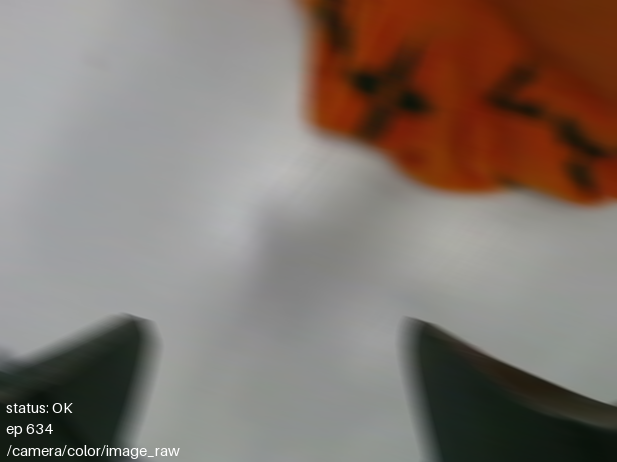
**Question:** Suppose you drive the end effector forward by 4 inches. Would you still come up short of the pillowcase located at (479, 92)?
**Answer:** Yes.

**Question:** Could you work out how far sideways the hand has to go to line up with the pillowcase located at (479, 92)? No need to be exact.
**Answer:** 4 inches to the right.

